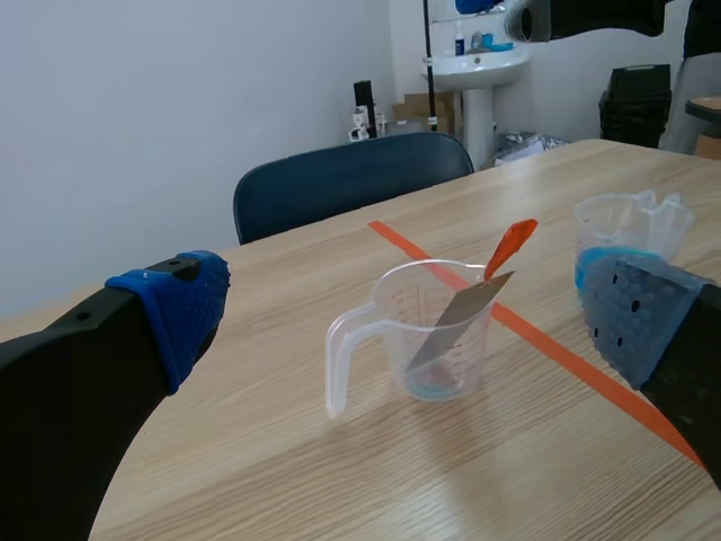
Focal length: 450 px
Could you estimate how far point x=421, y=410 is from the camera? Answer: Seen from the camera, point x=421, y=410 lies at a depth of 0.35 meters.
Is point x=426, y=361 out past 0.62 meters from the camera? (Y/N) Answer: N
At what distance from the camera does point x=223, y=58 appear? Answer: Point x=223, y=58 lies at roughly 1.36 meters from the camera.
